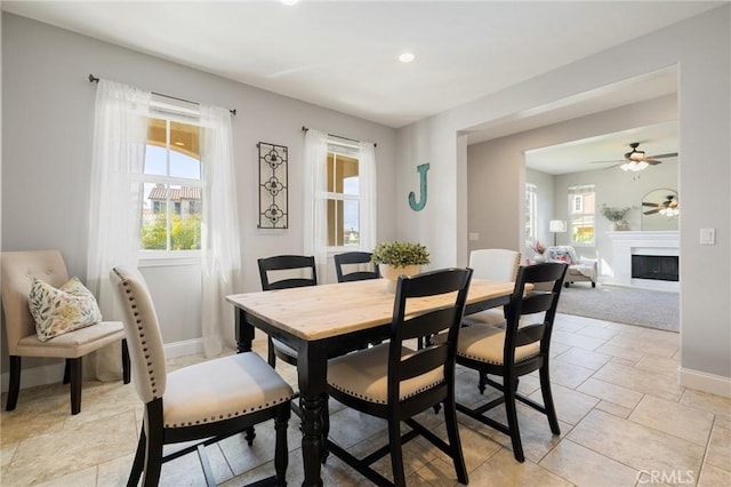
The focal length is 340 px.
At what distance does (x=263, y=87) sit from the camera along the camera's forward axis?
3572 mm

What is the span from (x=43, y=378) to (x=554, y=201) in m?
10.1

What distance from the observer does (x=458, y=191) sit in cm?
420

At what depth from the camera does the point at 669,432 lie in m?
1.89

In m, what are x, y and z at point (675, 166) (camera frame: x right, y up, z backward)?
(6.46, 1.61, -7.00)

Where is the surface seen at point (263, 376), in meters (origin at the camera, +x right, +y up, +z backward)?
(-0.44, -0.57, -1.45)

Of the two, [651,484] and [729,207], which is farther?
[729,207]

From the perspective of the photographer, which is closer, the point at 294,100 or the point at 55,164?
the point at 55,164

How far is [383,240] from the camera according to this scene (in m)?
4.75

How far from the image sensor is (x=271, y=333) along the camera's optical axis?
150 cm

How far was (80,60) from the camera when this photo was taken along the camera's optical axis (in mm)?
2645

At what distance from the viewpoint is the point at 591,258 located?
8266mm

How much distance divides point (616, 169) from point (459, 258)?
621 centimetres

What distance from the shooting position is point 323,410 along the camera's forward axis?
154cm

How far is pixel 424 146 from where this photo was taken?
4570mm

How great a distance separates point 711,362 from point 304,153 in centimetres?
400

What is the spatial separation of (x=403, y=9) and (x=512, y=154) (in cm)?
364

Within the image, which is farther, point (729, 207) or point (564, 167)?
point (564, 167)

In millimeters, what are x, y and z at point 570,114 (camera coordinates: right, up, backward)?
(2732, 1712, -4480)

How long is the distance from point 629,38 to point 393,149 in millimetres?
2821

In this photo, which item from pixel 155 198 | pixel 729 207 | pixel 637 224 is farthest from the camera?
pixel 637 224

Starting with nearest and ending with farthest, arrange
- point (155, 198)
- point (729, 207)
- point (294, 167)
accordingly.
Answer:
point (729, 207) < point (155, 198) < point (294, 167)

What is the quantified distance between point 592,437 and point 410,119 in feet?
12.8
